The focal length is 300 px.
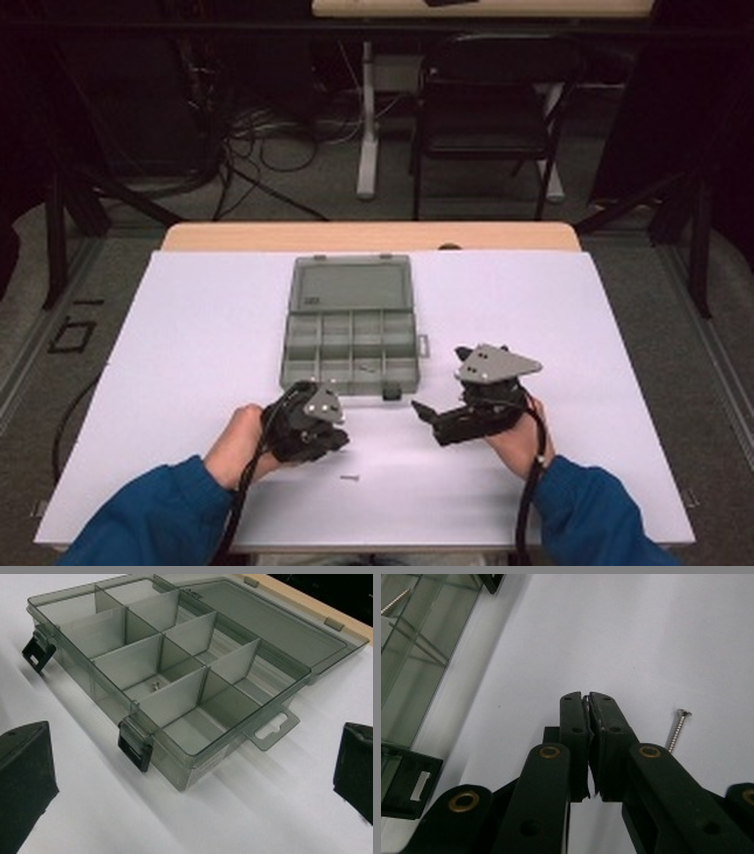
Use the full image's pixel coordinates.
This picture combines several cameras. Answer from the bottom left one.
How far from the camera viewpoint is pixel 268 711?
19.4cm

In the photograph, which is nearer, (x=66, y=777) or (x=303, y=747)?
(x=66, y=777)

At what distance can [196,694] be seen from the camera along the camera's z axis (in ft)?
0.73

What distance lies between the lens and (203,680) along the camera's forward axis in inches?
8.47

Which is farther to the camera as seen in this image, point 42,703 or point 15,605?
point 15,605

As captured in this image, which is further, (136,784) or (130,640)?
(130,640)

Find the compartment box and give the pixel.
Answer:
(180,678)

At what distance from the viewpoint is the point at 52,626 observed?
21.4 centimetres

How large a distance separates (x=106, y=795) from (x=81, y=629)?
0.13m

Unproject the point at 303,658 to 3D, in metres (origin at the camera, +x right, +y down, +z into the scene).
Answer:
(0.117, -0.056, 0.306)

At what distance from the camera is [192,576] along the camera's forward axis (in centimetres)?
40.8

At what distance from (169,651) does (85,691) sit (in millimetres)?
72

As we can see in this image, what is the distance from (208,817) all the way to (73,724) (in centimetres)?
11.2

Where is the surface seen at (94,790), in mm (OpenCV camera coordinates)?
(-56, 46, 178)

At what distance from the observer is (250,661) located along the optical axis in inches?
9.99

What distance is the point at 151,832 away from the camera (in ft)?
0.55

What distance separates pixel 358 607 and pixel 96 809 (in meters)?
1.96

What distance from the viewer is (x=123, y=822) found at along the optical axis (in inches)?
6.64
